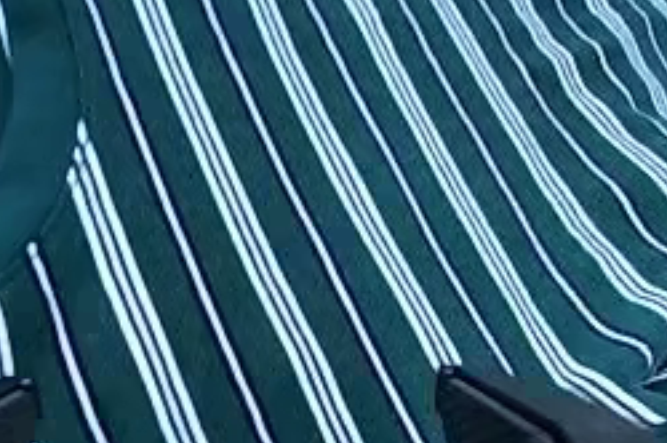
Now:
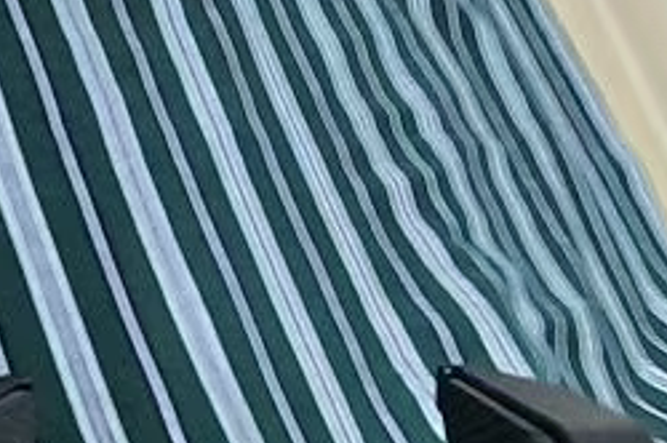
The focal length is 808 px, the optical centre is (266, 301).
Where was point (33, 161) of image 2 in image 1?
[192, 50]
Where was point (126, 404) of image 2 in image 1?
[289, 259]
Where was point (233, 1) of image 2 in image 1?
out of view
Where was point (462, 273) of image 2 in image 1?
[643, 143]
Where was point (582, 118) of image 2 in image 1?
out of view
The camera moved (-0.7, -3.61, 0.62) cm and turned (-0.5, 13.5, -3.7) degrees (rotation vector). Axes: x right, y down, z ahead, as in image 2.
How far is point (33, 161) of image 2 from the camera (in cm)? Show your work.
Match in image 1: (192, 50)
Lens distortion: small
Without the rotation = (192, 50) rotated by (0.5, -13.5, 3.7) degrees = (10, 19)
Shift in y = 19 - 161 = -142 px
Pixels from centre = 19 - 301 = -282 px
Depth = (focal length × move down - pixels from centre × move ahead) / shift = (808 × (-3.61) - (-282) × 0.62) / (-142) = (-2916.88 - (-174.84)) / (-142) = -2742.04 / (-142) = 19.3 cm
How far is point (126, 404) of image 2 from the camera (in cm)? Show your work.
Match in image 1: (289, 259)
Lens distortion: small
Without the rotation = (289, 259) rotated by (0.5, -13.5, 3.7) degrees = (99, 246)
Shift in y = 246 - 404 = -158 px
Pixels from centre = 246 - 301 = -55 px
Depth = (focal length × move down - pixels from centre × move ahead) / shift = (808 × (-3.61) - (-55) × 0.62) / (-158) = (-2916.88 - (-34.1)) / (-158) = -2882.78 / (-158) = 18.2 cm
